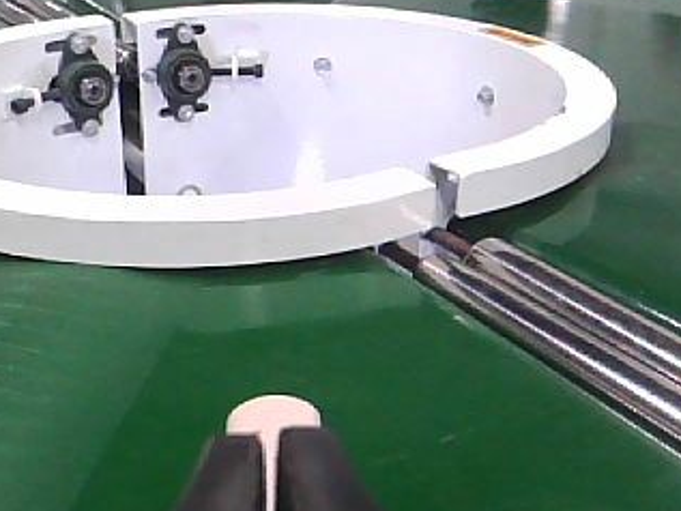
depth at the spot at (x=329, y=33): 115.6 cm
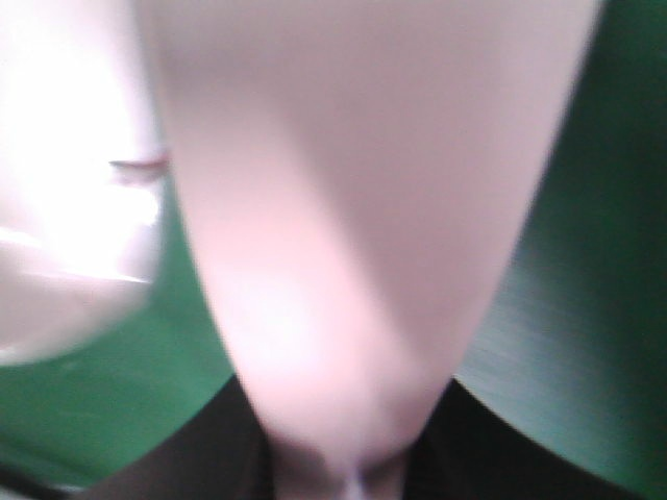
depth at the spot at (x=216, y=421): 8.1 cm
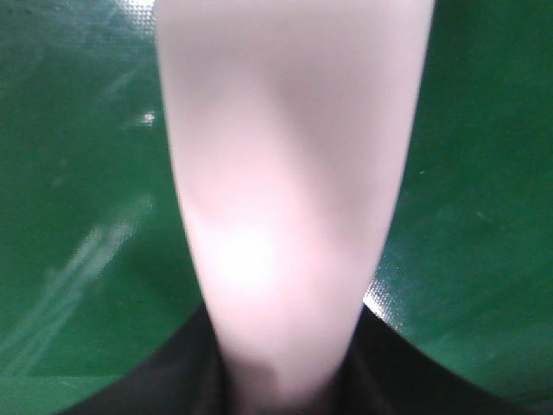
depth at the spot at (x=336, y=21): 6.2 cm
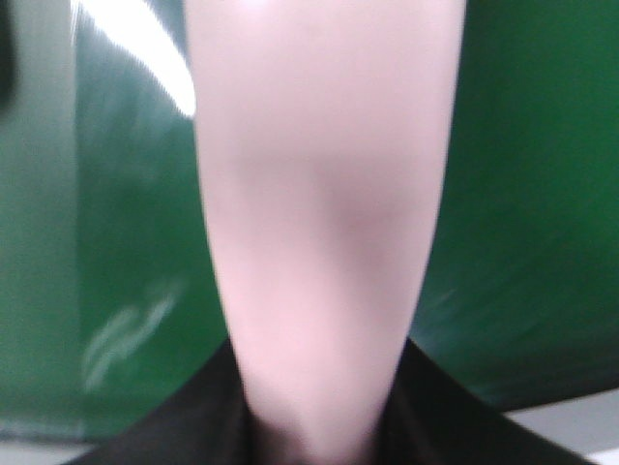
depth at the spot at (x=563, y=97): 20.2 cm
